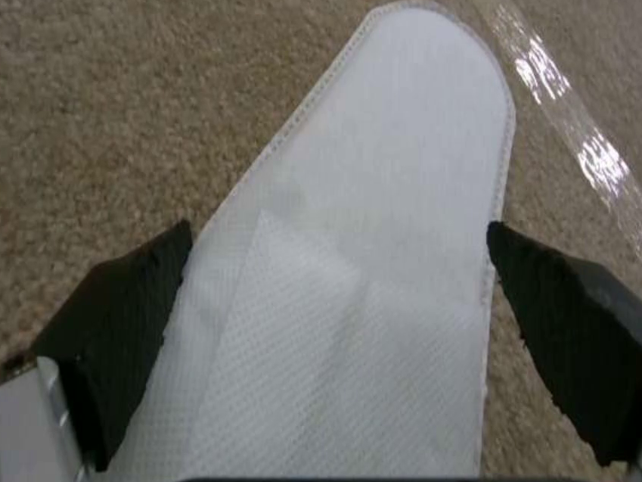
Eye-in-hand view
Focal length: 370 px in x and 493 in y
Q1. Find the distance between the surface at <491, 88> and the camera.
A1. about 0.209 m

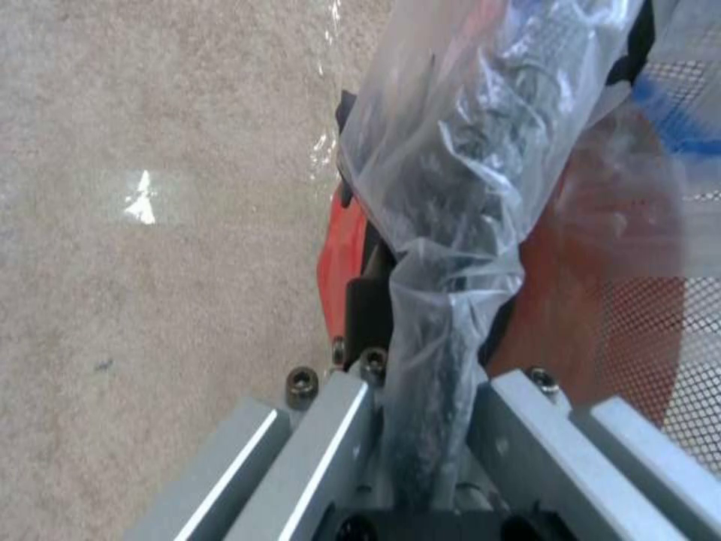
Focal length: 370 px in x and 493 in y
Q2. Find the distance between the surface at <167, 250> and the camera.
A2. about 0.378 m

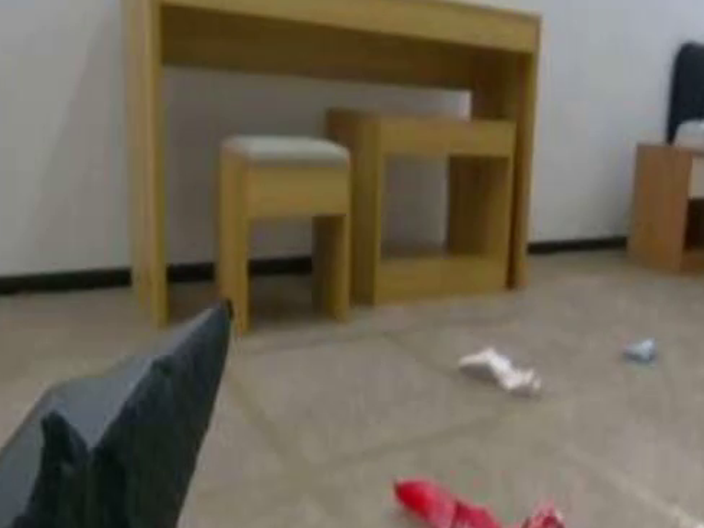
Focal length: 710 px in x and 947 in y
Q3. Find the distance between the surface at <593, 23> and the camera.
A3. about 3.203 m

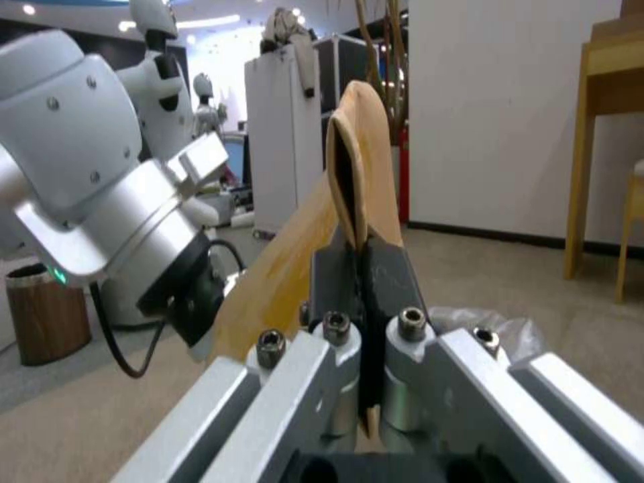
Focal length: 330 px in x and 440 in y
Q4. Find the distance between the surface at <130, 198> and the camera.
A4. about 0.255 m

